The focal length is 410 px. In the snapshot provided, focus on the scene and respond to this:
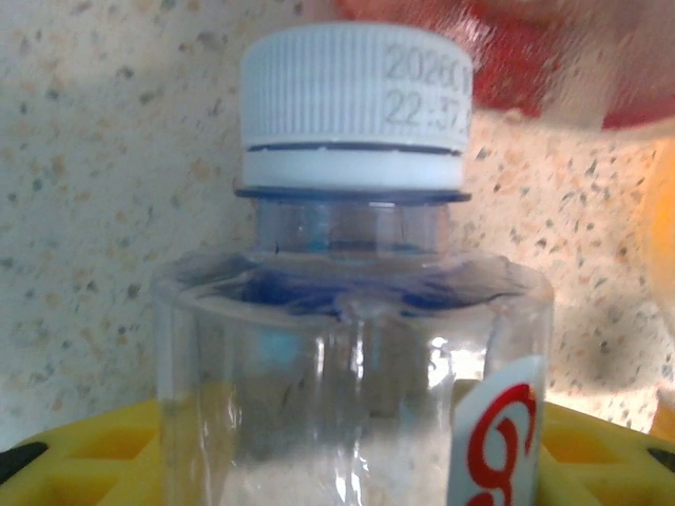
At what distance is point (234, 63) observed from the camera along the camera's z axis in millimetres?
82

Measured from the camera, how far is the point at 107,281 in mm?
85

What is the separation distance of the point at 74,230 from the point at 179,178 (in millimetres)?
24

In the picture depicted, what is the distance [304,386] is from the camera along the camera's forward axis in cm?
4.4

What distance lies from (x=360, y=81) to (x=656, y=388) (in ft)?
0.40

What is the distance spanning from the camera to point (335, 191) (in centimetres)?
5.1

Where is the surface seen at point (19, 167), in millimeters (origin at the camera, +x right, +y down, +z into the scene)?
(-62, -17, 79)

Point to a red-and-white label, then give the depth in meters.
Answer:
(496, 443), 0.048 meters

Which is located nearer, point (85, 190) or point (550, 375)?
point (85, 190)

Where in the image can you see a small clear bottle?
(353,358)

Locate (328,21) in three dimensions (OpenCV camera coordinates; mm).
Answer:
(-2, -48, 84)

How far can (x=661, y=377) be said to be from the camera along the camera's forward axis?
110mm

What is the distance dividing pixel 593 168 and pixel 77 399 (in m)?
0.13

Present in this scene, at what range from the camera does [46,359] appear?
0.09 m

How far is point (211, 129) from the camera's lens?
8.3 cm

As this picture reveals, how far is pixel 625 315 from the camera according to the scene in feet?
0.35

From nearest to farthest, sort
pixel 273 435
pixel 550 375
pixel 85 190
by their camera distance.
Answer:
pixel 273 435 < pixel 85 190 < pixel 550 375

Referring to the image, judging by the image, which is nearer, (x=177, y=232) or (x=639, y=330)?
(x=177, y=232)

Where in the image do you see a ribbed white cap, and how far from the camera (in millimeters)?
(353, 95), 47 millimeters

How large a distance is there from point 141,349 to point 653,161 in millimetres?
128
